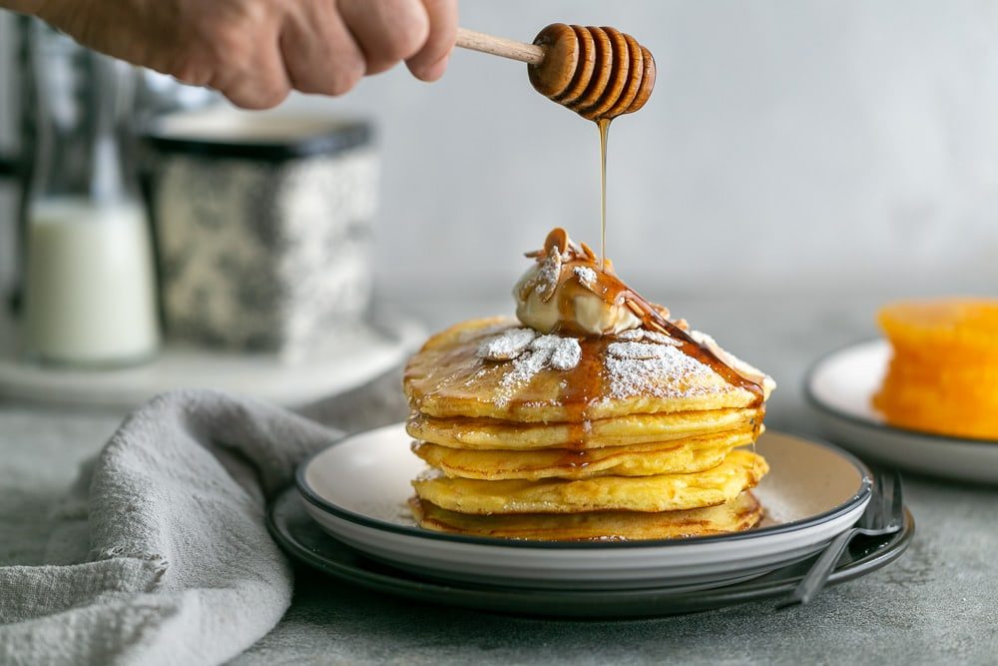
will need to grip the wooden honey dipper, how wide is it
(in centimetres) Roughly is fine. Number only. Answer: 3
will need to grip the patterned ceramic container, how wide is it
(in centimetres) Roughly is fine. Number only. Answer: 12
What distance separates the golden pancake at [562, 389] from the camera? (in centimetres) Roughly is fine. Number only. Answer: 61
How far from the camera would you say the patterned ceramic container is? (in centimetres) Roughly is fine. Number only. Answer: 99
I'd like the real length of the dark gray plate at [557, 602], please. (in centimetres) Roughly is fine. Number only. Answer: 19
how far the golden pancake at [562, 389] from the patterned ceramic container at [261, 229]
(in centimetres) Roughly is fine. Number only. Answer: 41
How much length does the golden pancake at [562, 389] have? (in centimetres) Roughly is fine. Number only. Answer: 12
